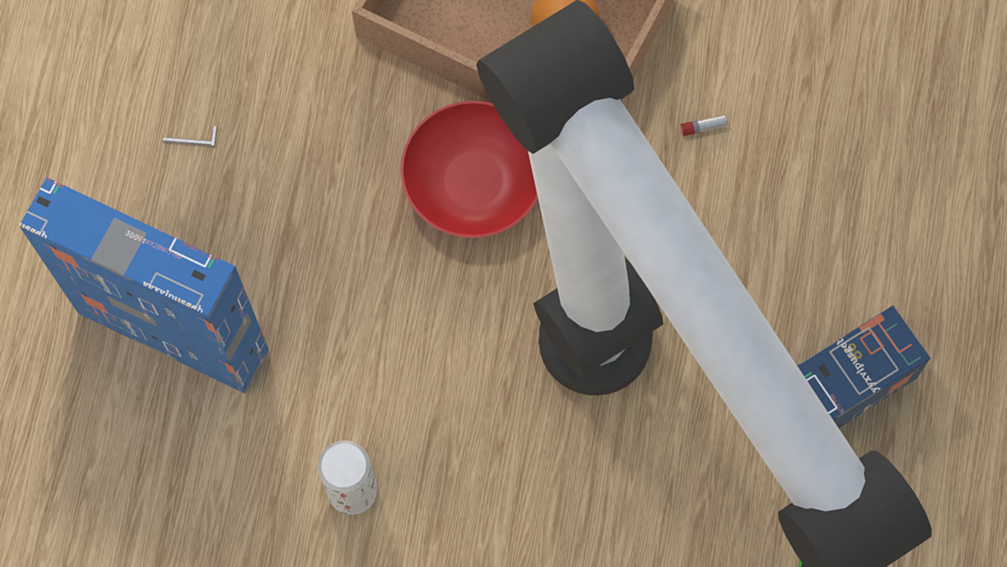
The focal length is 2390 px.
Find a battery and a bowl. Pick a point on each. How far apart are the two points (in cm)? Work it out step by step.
Battery: pixel (703, 125), depth ≈ 263.3 cm
Bowl: pixel (467, 171), depth ≈ 263.1 cm
Offset across the image ≈ 26.5 cm
Depth offset = 263.3 - 263.1 = 0.2 cm
Straight-line distance = √(offset across the image² + depth offset²) = √(26.5² + 0.2²) = 26.5 cm
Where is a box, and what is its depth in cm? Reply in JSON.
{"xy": [147, 284], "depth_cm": 226.7}
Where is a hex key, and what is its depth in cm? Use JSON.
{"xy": [195, 142], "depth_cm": 264.1}
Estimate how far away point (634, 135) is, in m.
2.022
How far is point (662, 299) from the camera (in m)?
2.053
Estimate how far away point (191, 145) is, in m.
2.645
